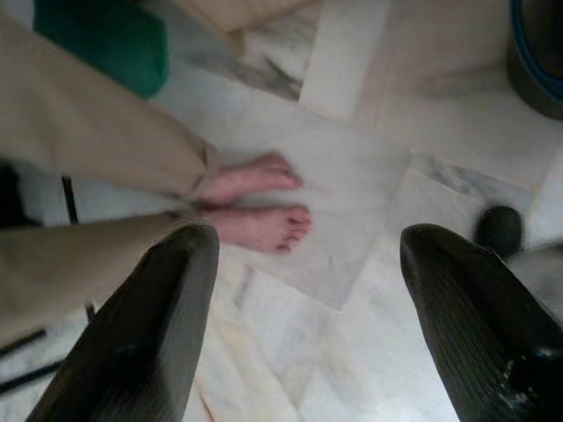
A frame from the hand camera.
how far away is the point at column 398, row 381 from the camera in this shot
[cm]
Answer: 62.7 cm.
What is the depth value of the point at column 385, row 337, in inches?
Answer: 24.9 in.
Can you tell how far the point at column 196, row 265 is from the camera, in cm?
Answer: 7.7 cm.
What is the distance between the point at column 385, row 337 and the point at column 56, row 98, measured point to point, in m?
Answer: 0.595 m.
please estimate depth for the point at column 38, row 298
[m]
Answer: 0.340 m.
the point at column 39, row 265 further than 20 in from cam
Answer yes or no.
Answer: No.
